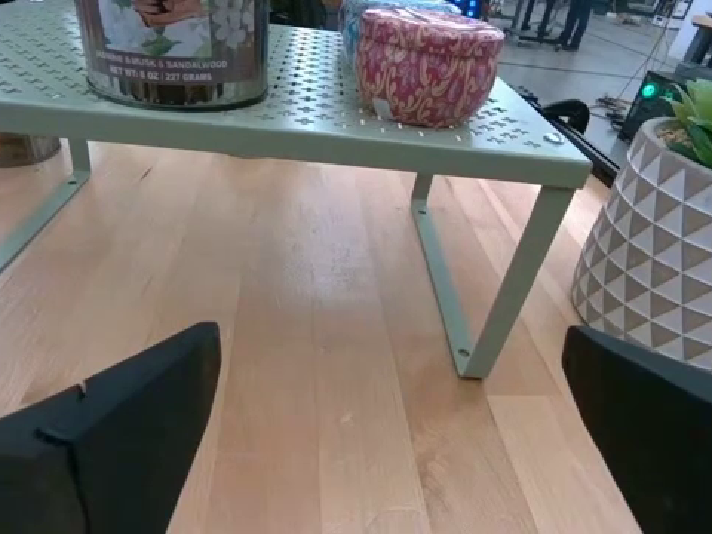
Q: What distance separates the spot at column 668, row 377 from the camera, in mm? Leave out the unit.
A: 78
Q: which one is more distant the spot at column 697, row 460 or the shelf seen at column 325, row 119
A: shelf seen at column 325, row 119
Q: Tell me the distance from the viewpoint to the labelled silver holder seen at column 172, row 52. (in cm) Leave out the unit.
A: 17.1
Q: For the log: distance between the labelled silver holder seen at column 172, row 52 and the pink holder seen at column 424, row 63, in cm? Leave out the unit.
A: 9.4
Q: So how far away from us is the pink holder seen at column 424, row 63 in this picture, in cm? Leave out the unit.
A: 18.7
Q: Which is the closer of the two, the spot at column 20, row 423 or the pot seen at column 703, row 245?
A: spot at column 20, row 423
